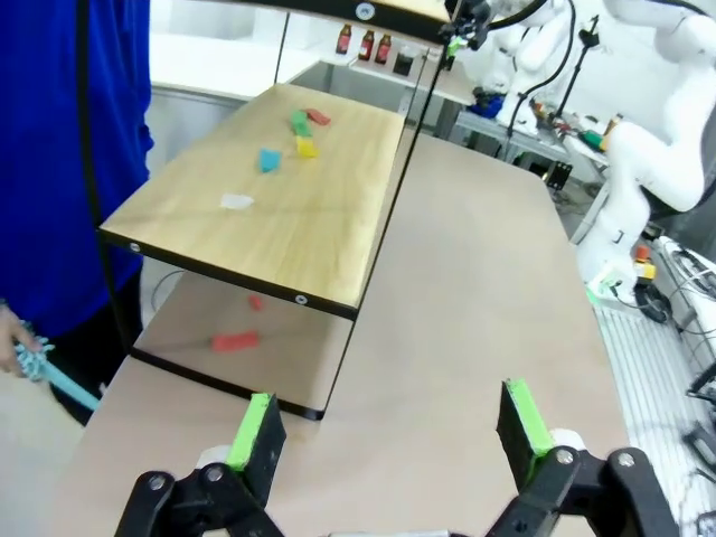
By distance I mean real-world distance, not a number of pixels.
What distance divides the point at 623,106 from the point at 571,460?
141.48 inches

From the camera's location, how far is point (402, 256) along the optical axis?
0.577 meters

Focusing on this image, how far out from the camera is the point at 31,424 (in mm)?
936

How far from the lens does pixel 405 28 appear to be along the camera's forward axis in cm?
14.7

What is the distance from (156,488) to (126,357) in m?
0.324

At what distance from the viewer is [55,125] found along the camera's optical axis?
33.2 cm

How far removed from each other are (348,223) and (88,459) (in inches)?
12.20

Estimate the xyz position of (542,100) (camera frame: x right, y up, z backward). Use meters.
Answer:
(1.250, 1.218, -2.451)

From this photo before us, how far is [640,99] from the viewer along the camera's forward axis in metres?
2.559

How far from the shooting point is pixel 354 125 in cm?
47.7

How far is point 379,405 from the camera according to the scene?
1.294 ft

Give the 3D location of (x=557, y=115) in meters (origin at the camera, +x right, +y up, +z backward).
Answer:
(1.209, 0.986, -2.176)

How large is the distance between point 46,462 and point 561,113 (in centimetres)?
304.6

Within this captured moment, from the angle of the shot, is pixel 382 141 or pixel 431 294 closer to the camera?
pixel 382 141

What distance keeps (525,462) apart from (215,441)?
11.68 inches

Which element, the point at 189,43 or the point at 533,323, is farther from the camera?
the point at 189,43

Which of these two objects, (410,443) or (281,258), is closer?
(281,258)

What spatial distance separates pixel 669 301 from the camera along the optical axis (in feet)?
3.181

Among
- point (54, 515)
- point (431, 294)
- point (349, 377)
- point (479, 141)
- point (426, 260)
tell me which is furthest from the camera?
point (479, 141)

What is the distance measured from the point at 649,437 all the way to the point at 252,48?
5.540 ft

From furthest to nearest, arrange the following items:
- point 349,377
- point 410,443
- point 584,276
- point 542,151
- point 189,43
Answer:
point 542,151 > point 189,43 > point 584,276 > point 349,377 > point 410,443

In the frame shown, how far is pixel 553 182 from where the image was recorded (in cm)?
192.1

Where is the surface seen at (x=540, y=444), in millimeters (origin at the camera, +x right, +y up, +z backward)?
(51, -48, -102)
